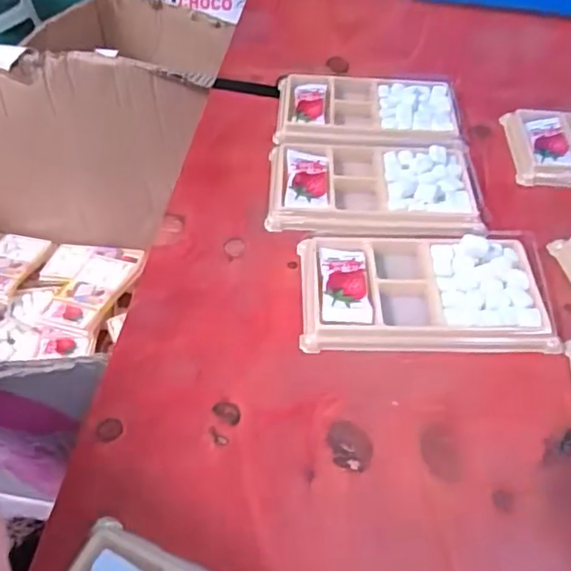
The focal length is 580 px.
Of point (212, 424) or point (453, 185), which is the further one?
point (453, 185)

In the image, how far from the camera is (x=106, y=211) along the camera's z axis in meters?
0.81

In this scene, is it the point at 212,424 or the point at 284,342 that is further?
the point at 284,342

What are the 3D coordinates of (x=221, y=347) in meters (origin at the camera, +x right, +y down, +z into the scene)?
(-0.035, 0.033, 0.307)

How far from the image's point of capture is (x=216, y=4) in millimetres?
1466

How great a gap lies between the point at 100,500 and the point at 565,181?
1.181ft

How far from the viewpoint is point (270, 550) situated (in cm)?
23.8

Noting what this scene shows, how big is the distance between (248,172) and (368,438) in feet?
0.69

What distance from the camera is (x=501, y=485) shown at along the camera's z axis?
0.850 feet

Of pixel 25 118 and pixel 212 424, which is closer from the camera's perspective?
pixel 212 424

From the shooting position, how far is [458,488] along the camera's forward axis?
0.850 feet

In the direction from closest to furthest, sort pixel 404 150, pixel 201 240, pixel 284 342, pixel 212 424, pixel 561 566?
pixel 561 566, pixel 212 424, pixel 284 342, pixel 201 240, pixel 404 150

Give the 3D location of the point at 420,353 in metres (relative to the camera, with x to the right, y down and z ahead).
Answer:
(0.072, 0.036, 0.304)

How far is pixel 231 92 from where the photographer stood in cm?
47.1

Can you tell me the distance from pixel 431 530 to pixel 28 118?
683mm

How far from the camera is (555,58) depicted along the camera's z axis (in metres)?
0.54

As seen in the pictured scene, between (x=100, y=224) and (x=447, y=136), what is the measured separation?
55.9cm

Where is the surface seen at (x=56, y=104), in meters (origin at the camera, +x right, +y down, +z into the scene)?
(-0.273, -0.215, 0.697)

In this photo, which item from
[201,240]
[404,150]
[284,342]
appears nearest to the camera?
[284,342]

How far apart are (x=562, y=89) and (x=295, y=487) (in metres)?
0.44

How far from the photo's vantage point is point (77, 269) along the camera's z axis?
80.0 cm

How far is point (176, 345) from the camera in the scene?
12.07 inches

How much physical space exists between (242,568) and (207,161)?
0.27 meters
